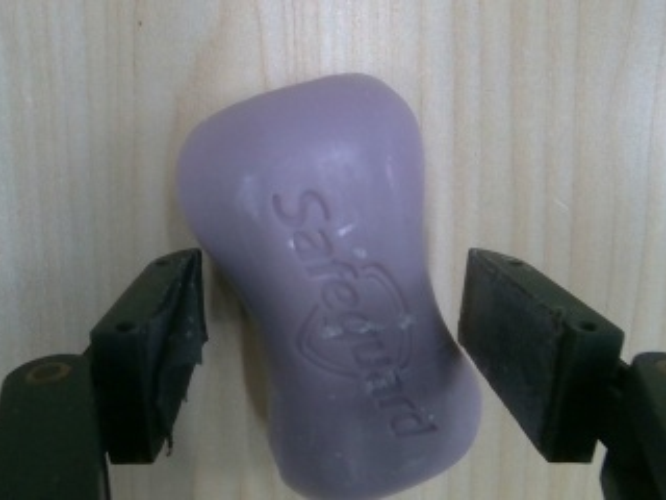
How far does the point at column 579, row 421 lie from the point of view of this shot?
7.3 centimeters.
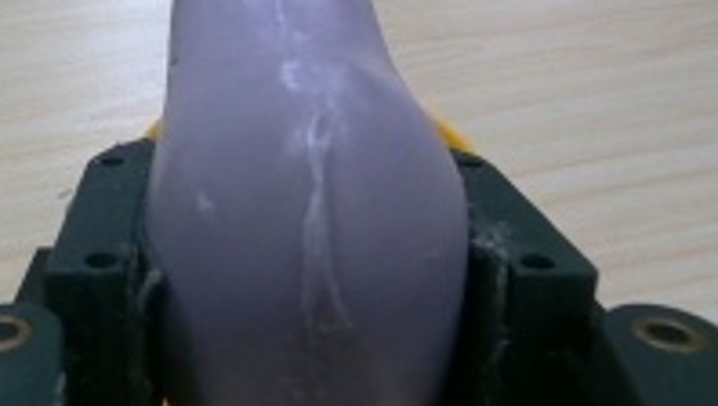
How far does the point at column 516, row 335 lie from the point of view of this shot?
7.9 centimeters.
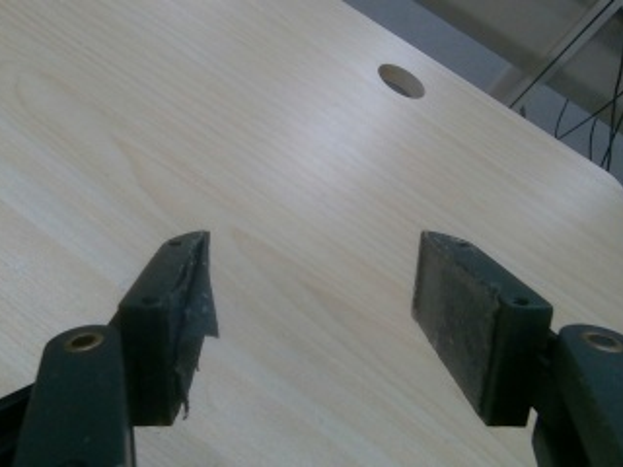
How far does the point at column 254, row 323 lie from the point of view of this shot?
20.6 centimeters.
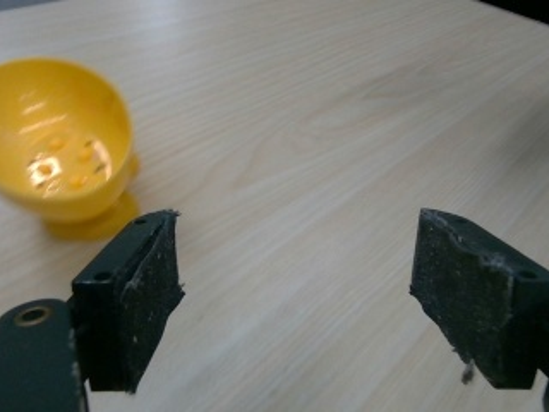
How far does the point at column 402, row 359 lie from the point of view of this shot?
17.2 centimeters.
